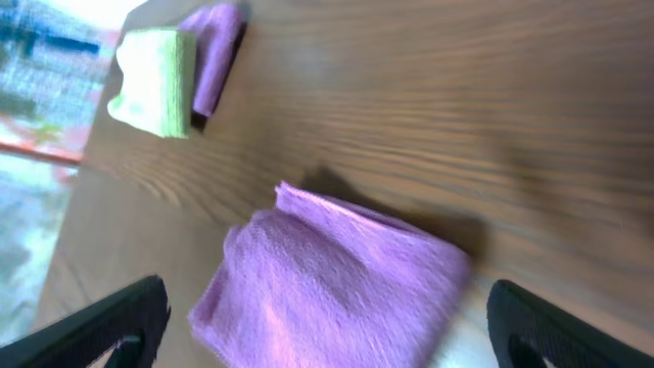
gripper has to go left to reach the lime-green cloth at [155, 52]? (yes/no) yes
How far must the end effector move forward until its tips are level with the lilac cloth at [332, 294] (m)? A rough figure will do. Estimated 0.06 meters.
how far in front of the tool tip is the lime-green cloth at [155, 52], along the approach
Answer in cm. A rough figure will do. Roughly 31 centimeters.
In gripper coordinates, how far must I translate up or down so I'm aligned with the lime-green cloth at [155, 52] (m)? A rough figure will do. It's 0.05 meters up in the gripper's frame.
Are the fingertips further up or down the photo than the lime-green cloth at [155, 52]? The fingertips are further down in the photo.
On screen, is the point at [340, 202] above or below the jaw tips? The point at [340, 202] appears above the jaw tips in the image.
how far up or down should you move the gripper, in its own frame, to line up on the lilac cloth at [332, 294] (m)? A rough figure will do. Shift 0.06 meters down.
